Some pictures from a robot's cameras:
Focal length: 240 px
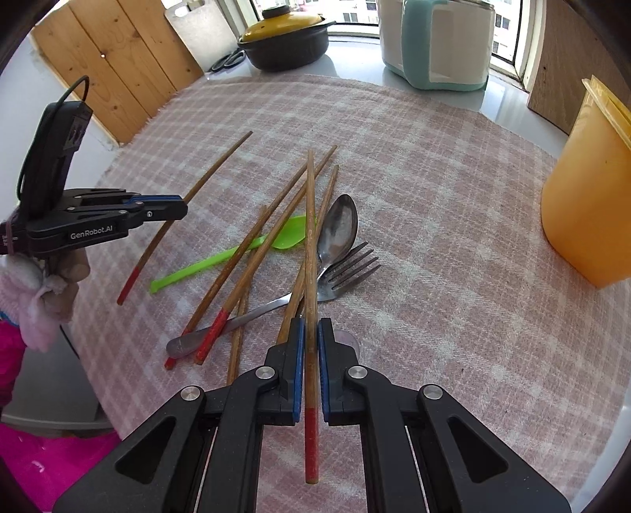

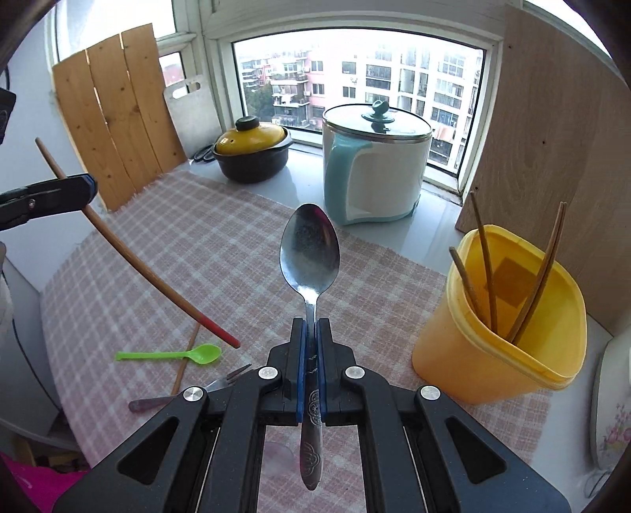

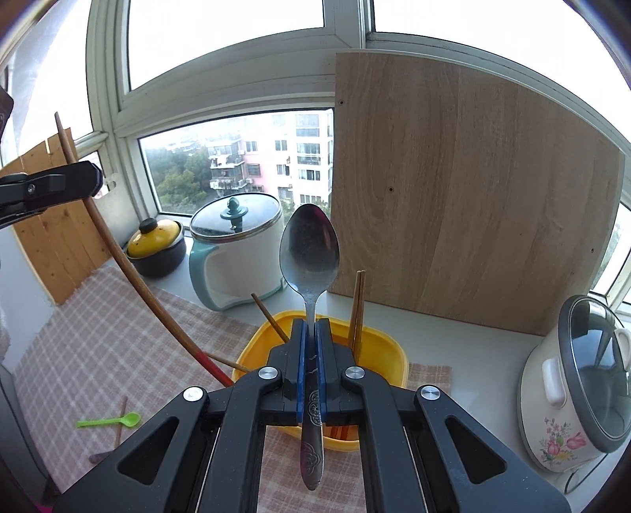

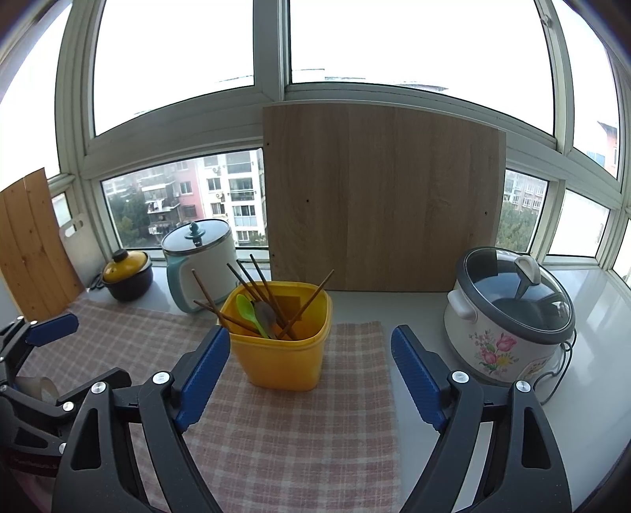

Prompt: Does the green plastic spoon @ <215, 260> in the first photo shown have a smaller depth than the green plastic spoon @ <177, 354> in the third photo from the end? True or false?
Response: true

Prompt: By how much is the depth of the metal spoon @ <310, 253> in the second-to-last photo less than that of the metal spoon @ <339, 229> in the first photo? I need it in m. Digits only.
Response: 0.035

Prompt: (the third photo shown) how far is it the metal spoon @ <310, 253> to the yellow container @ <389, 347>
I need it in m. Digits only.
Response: 0.137

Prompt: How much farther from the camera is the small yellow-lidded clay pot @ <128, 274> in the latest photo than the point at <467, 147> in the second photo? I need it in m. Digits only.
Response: 0.127

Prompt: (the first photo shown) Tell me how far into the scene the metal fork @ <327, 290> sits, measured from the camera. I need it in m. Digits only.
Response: 0.168

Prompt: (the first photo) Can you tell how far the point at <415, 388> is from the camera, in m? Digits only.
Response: 0.132

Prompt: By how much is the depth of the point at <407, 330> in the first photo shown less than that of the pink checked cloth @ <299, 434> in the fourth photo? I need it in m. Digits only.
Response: 0.134

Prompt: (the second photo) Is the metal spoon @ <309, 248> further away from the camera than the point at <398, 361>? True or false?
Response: false

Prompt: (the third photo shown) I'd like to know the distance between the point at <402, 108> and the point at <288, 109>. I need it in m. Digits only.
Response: 0.234

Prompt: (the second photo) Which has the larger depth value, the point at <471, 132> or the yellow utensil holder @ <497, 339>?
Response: point at <471, 132>

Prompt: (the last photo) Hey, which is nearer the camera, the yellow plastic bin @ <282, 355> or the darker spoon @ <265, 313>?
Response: yellow plastic bin

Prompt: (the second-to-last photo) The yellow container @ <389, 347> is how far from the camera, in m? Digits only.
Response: 0.211

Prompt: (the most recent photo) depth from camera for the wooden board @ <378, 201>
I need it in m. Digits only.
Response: 0.473

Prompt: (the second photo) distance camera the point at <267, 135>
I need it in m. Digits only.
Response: 0.422

